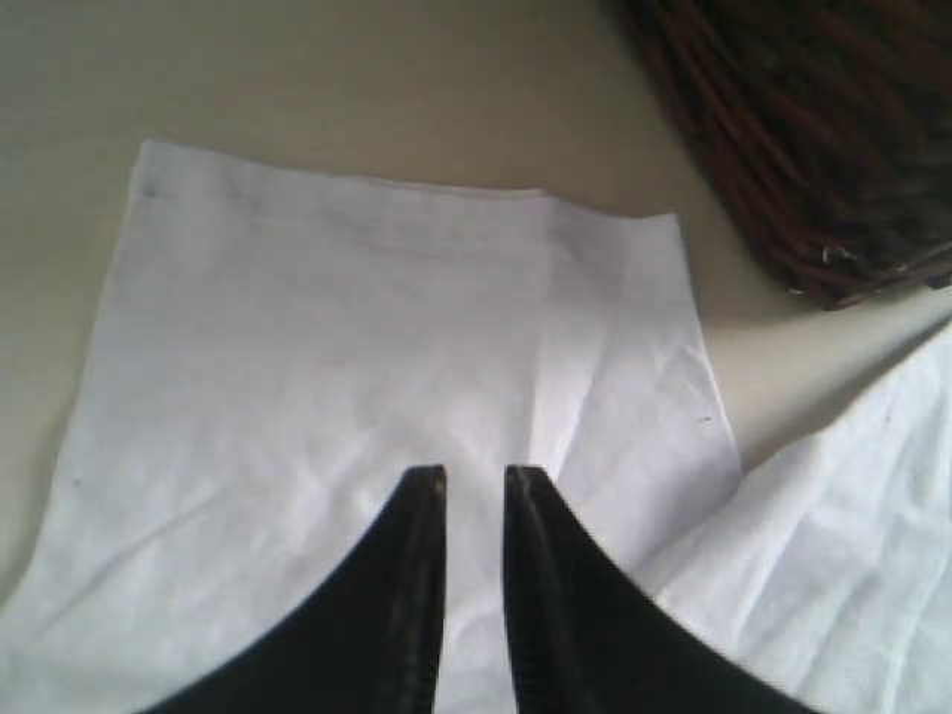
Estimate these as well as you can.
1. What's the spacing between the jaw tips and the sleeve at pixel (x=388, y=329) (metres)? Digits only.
0.104
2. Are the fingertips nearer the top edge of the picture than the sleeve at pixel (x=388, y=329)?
no
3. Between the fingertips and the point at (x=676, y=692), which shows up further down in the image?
the point at (x=676, y=692)
